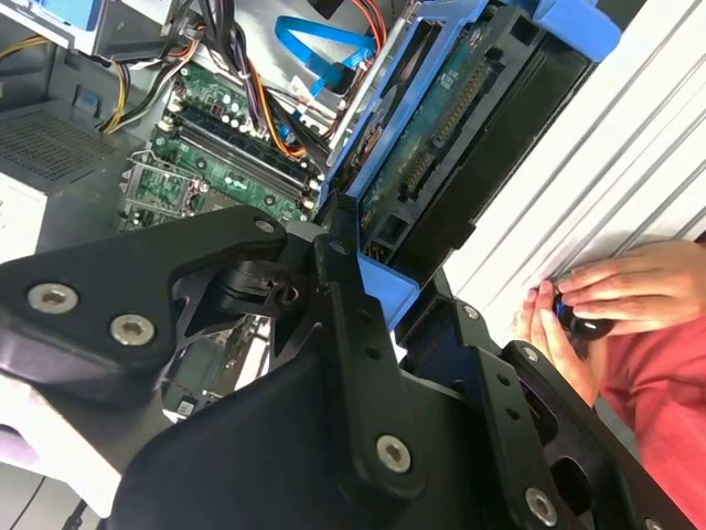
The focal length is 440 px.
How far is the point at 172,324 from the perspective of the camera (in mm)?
73

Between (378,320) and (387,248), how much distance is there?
43 millimetres

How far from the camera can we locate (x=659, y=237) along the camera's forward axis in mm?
465

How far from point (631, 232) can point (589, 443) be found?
0.447 m

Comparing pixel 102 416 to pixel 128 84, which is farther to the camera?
pixel 128 84

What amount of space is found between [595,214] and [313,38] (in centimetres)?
33.4

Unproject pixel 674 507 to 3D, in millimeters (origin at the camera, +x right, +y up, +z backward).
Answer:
(65, -49, -86)

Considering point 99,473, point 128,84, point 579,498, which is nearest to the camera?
point 99,473

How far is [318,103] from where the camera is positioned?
355 mm

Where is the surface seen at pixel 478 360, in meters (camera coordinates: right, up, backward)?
(0.029, -0.022, -0.099)

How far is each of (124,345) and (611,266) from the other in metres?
0.482

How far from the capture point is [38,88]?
0.401m

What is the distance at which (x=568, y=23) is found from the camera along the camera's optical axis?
9.6 centimetres

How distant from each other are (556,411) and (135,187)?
0.426 m

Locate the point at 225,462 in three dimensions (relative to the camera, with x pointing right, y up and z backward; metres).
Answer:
(-0.018, -0.028, -0.061)

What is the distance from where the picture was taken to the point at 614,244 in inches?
18.55

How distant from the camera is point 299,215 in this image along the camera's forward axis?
0.453m

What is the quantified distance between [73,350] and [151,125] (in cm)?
42.3

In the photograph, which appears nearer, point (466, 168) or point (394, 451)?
point (394, 451)

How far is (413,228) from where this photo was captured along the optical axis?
128mm

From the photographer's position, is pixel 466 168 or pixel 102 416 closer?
pixel 102 416

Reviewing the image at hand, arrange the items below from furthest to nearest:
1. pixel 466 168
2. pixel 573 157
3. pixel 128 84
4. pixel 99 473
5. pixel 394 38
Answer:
pixel 573 157, pixel 128 84, pixel 394 38, pixel 466 168, pixel 99 473

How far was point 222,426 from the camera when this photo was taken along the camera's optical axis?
6.5 centimetres
